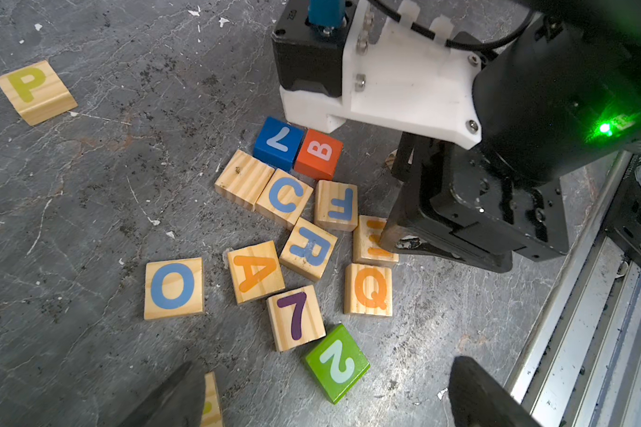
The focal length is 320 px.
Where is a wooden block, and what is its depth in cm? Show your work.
Location: (242, 181)
Endpoints: (231, 201), (254, 159)
Size in pixels = √((254 - 231)² + (201 - 159)²) = 48 px
Physical size ≈ 3.2 cm
Depth = focal length × physical size / size in pixels = 320 × 3.2 / 48 = 21.3 cm
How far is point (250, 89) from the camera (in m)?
0.259
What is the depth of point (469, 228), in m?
0.136
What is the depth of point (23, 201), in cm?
18.8
